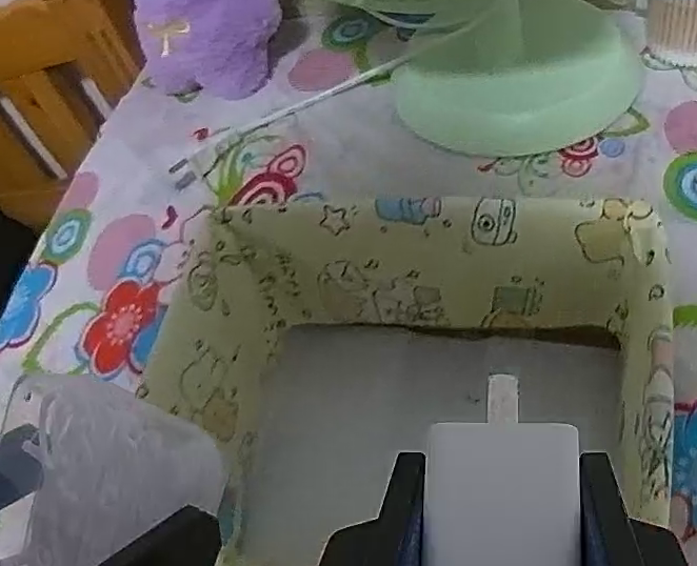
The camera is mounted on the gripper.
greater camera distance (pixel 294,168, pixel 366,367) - Pixel 294,168
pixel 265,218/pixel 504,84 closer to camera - Pixel 265,218
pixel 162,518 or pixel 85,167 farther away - Pixel 85,167
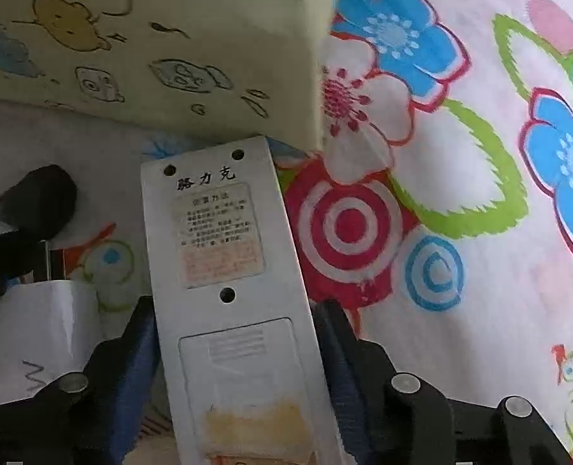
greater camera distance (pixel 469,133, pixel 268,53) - Pixel 469,133
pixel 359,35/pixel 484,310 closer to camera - Pixel 484,310
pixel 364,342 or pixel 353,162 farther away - Pixel 353,162
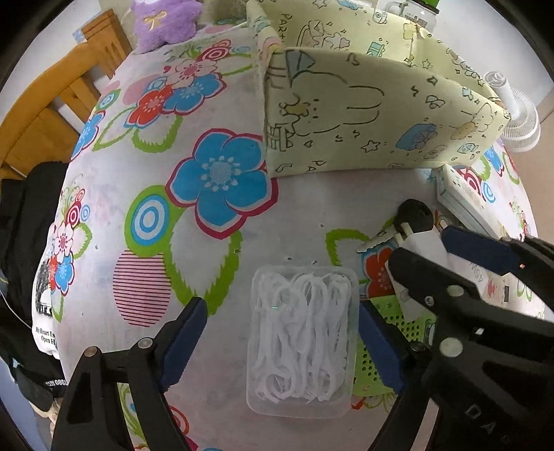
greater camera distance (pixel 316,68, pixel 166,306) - Pixel 166,306
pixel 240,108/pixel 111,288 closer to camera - Pixel 111,288
